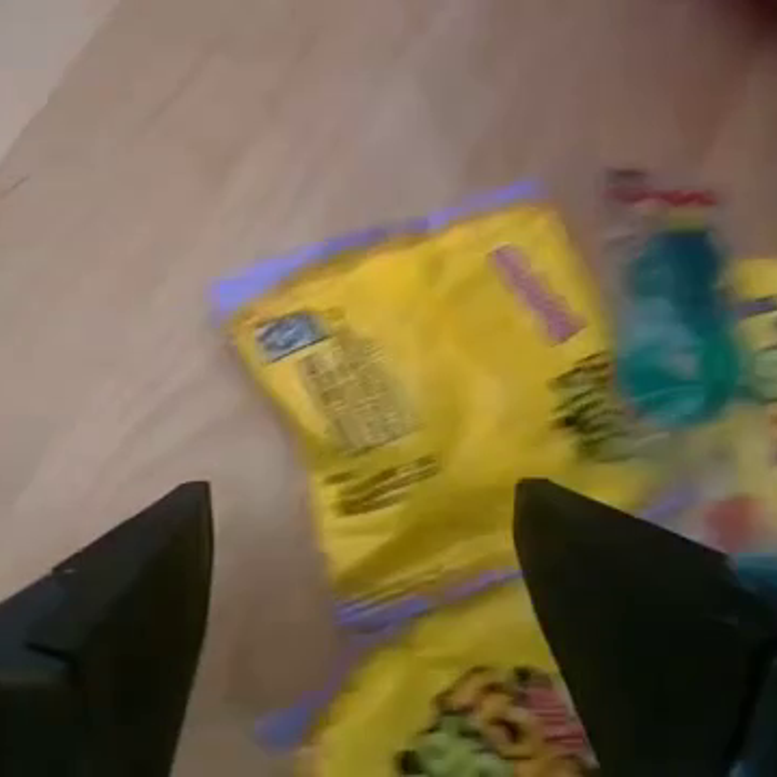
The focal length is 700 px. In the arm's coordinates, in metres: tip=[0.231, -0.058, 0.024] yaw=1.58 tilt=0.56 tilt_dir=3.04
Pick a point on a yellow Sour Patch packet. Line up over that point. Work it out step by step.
Yellow Sour Patch packet: at (426, 346)
Spot straight below the gripper: (334, 523)
Error right in the image ~ 0.020 m
Error up in the image ~ 0.037 m
Image right, in the arm's axes = (cos(yaw), sin(yaw)) = (cos(1.58), sin(1.58)) = (-0.009, 1.000)
Image up, in the arm's axes = (-sin(yaw), cos(yaw)) = (-1.000, -0.009)
Move = error right * image right + error up * image up = 0.020 * (-0.009, 1.000) + 0.037 * (-1.000, -0.009) = (-0.037, 0.020) m
Goal = tip + move = (0.231, -0.058) + (-0.037, 0.020) = (0.194, -0.038) m
Distance to move = sqrt((-0.037)**2 + 0.020**2) = 0.042 m
Lined up to begin with (within 0.02 m)? 0.042 >= 0.02, so no
